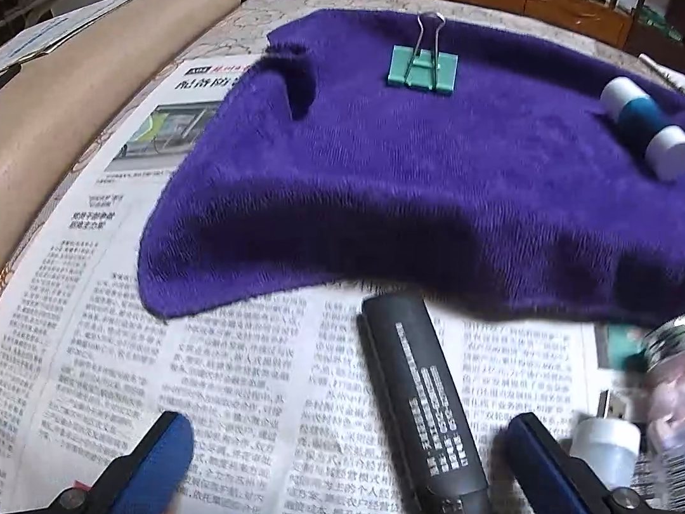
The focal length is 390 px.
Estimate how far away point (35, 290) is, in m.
0.139
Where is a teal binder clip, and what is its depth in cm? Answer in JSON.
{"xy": [414, 67], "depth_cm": 20.6}
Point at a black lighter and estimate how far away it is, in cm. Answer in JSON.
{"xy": [407, 359], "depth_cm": 11.5}
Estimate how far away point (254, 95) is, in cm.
15.0
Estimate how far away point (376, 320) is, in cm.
12.3
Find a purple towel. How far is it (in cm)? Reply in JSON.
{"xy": [365, 196], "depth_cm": 11.5}
